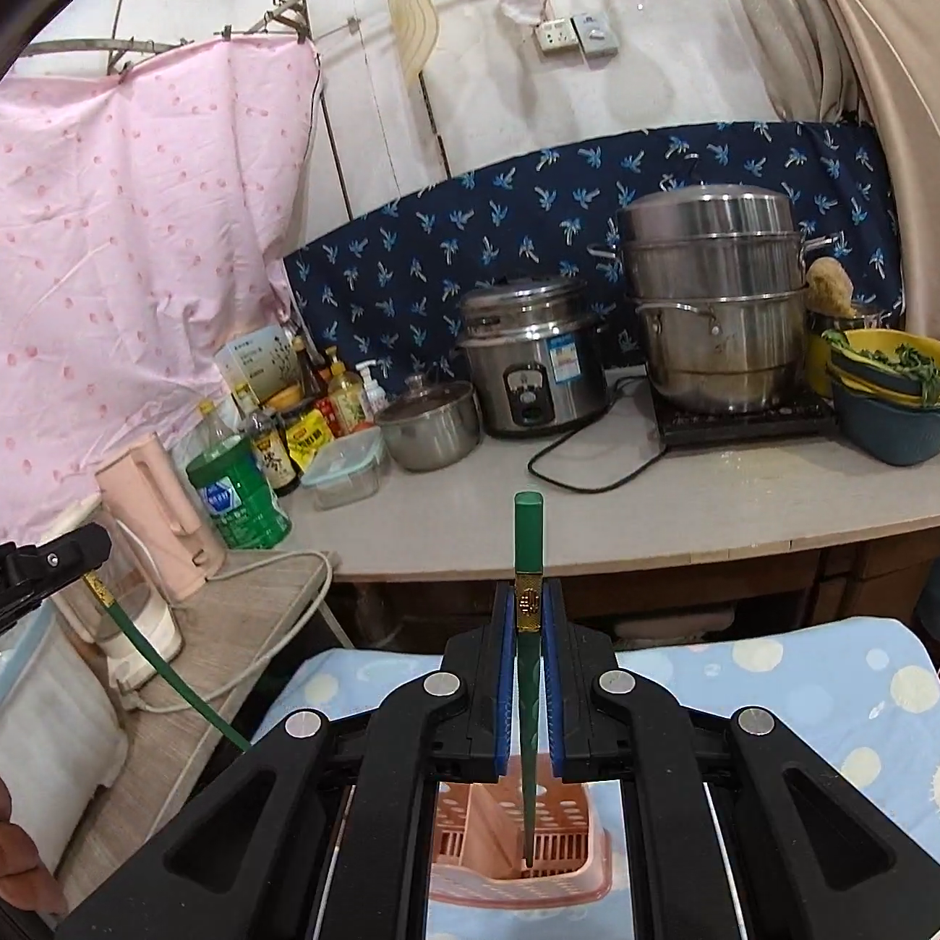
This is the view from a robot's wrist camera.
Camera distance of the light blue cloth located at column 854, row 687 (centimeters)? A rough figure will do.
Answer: 28 cm.
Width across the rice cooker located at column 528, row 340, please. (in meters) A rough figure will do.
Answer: 0.22 m.
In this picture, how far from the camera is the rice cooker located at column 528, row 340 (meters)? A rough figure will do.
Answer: 0.68 m.
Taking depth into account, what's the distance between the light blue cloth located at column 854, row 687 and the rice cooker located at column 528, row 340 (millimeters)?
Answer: 633 mm.
